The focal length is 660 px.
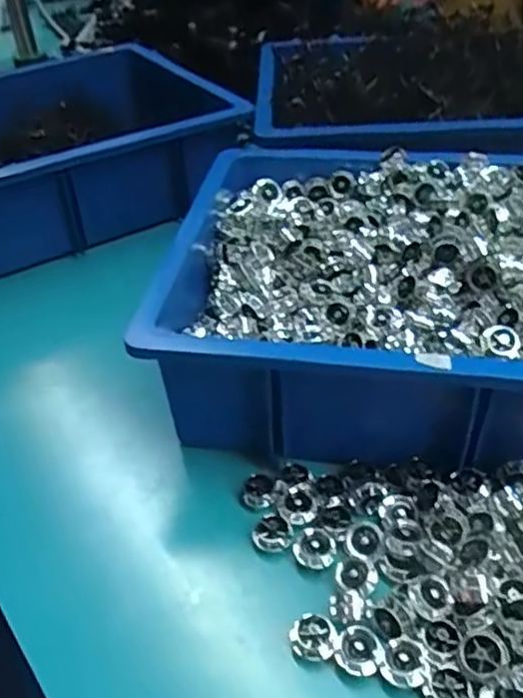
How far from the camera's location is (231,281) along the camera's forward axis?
0.546 m

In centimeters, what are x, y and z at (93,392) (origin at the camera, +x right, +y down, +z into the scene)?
(-15.0, 3.9, 58.3)

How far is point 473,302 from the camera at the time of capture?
52.4cm

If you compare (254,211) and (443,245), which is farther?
(254,211)

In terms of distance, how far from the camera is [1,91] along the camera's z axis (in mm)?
997

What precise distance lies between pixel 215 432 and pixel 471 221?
0.923 ft

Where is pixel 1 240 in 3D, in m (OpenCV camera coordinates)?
(-0.275, -0.115, 0.691)

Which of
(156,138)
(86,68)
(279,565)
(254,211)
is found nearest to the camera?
(279,565)

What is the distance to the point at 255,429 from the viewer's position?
46.5cm

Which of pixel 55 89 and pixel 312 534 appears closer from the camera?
pixel 312 534

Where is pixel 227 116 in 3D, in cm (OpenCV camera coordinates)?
(-4.0, -26.9, 76.1)

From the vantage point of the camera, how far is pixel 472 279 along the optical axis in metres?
0.525

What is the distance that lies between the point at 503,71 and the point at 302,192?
378mm

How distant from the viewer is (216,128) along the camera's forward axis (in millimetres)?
756

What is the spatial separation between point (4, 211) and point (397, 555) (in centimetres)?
52.5

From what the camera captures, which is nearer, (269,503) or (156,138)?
(269,503)

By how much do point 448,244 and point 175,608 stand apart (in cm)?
34.6

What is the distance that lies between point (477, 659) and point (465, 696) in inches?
0.76

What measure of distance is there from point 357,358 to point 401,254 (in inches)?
6.81

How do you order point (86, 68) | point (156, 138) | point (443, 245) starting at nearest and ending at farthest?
1. point (443, 245)
2. point (156, 138)
3. point (86, 68)

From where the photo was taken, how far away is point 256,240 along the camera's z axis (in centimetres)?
58.9

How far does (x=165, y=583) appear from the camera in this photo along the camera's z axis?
0.406 metres

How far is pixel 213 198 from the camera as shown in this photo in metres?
0.609
